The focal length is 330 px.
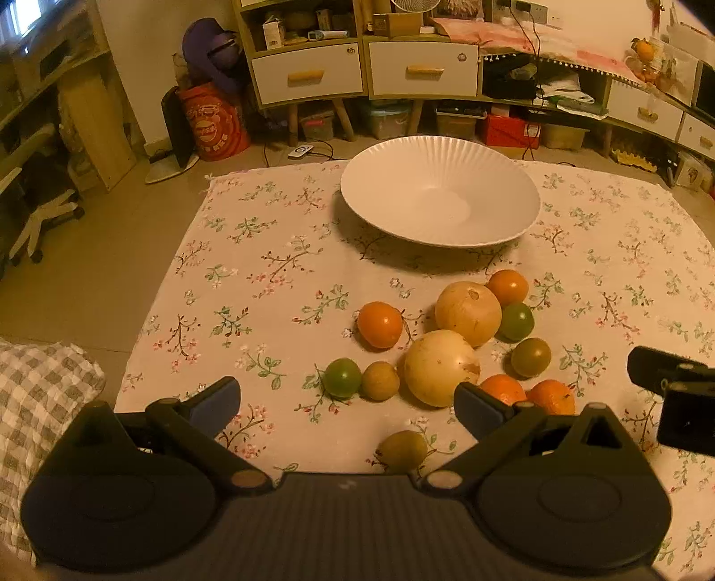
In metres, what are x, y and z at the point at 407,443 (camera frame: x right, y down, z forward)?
(0.038, 0.087, 0.196)

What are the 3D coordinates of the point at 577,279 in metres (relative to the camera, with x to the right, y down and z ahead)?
(0.224, -0.026, 0.267)

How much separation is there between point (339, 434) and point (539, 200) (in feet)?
0.948

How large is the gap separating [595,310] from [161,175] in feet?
5.127

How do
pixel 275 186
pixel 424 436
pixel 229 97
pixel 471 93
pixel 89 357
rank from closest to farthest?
pixel 424 436
pixel 89 357
pixel 275 186
pixel 471 93
pixel 229 97

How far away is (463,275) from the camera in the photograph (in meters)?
0.291

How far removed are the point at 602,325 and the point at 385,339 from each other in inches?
7.92

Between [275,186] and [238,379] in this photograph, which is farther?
[275,186]

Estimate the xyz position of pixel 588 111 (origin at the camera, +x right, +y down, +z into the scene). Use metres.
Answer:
(0.882, -0.711, 0.814)

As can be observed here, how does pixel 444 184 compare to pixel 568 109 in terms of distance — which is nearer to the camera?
pixel 444 184

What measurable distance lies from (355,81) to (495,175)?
2.813 ft

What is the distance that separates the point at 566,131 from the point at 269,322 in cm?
135.2

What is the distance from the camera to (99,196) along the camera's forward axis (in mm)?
1314

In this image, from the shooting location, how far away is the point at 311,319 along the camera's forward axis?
0.278 m

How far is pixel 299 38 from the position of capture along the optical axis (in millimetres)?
857

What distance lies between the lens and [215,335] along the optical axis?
277mm

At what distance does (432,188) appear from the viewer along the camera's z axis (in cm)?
36.6

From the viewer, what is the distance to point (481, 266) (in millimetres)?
298

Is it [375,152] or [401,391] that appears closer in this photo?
[401,391]

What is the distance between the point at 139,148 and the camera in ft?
4.695

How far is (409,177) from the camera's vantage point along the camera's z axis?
369 millimetres

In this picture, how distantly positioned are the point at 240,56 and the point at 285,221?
39.98 inches

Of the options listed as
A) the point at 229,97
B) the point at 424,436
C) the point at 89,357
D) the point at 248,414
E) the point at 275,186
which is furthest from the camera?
the point at 229,97
